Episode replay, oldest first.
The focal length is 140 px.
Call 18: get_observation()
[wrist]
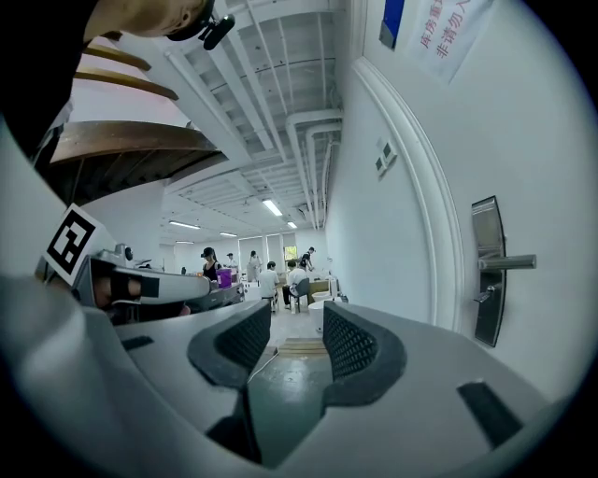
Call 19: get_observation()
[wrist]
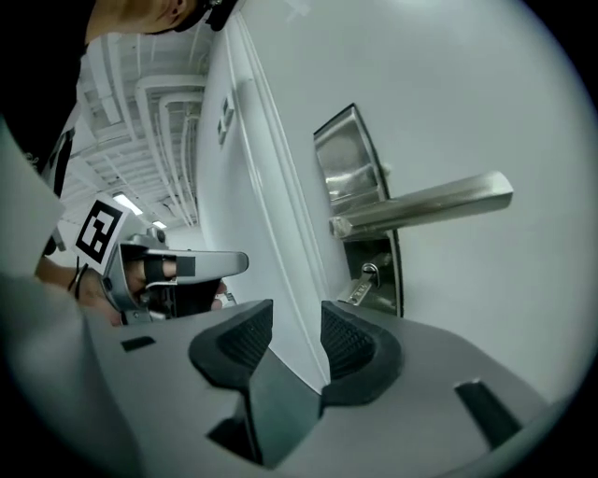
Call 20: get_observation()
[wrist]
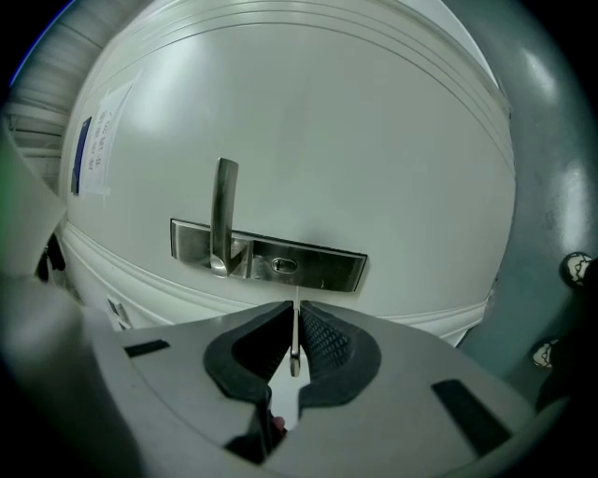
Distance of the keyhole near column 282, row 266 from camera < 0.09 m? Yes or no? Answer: no
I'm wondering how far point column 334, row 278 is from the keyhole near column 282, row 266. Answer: 0.08 m
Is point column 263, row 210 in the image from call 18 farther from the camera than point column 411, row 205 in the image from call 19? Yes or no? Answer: yes
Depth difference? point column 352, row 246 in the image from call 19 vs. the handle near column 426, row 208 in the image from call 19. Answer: 0.11 m
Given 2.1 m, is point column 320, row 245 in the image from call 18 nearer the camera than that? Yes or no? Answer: no
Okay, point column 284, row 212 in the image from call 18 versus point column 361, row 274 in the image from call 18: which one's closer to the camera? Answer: point column 361, row 274 in the image from call 18
